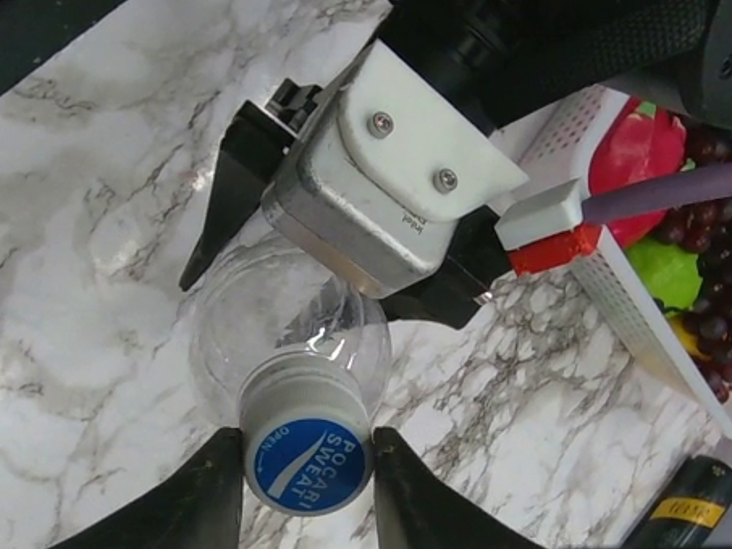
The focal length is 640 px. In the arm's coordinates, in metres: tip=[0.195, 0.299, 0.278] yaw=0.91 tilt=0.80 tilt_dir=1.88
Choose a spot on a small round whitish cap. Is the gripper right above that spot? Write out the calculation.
Small round whitish cap: pixel (302, 412)
Spot straight below the gripper: (308, 444)
Error right in the picture ≈ -0.007 m
Error up in the picture ≈ 0.012 m
Picture right, in the arm's axes = (cos(yaw), sin(yaw)) = (cos(0.91), sin(0.91)) = (0.614, 0.790)
Picture up, in the arm's axes = (-sin(yaw), cos(yaw)) = (-0.790, 0.614)
Move = error right × picture right + error up × picture up = -0.007 × (0.614, 0.790) + 0.012 × (-0.790, 0.614) = (-0.014, 0.002) m
New position = tip + move = (0.195, 0.299) + (-0.014, 0.002) = (0.181, 0.301) m
Length of the move = √((-0.014)² + 0.002²) = 0.014 m
Lined up (within 0.02 m)? 0.014 < 0.02, so yes
